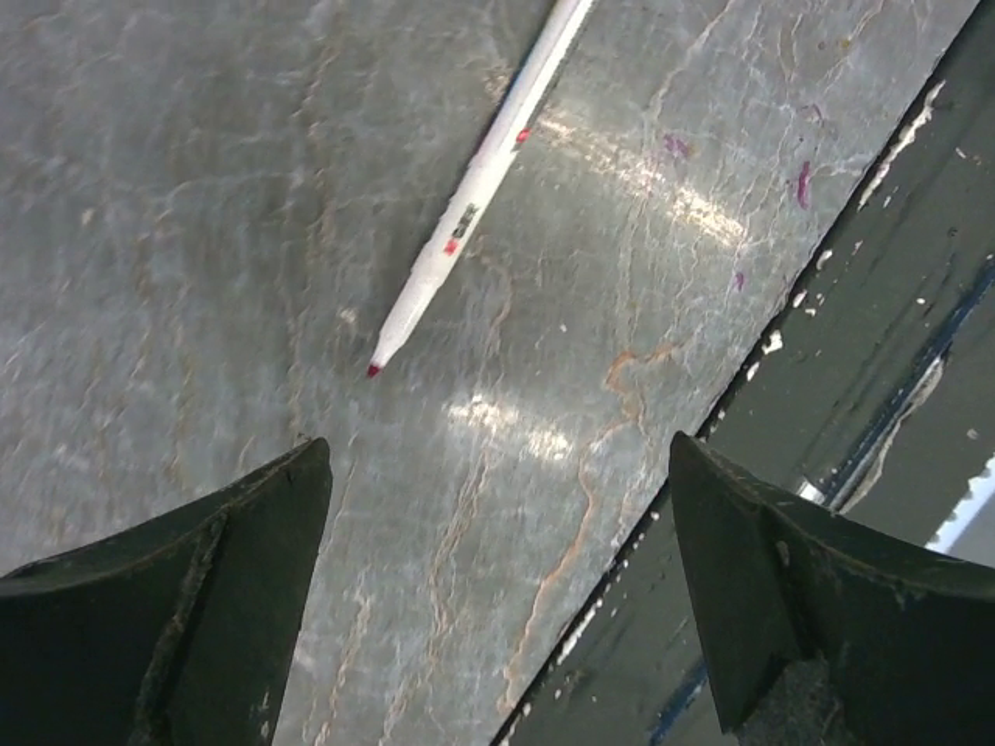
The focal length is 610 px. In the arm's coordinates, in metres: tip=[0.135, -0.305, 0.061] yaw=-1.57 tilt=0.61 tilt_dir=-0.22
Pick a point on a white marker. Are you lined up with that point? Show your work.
White marker: at (492, 162)
Spot straight below the gripper: (476, 393)
Error right in the image: about 0.005 m
Error up in the image: about 0.070 m
Image right, in the arm's axes = (cos(yaw), sin(yaw)) = (cos(-1.57), sin(-1.57)) = (0.001, -1.000)
Image up, in the arm's axes = (-sin(yaw), cos(yaw)) = (1.000, 0.001)
Move = error right * image right + error up * image up = 0.005 * (0.001, -1.000) + 0.070 * (1.000, 0.001) = (0.070, -0.005) m
Target = tip + move = (0.135, -0.305) + (0.070, -0.005) = (0.205, -0.310) m
Length of the move = sqrt(0.070^2 + (-0.005)^2) = 0.070 m
Lined up (within 0.02 m)? 0.070 >= 0.02, so no
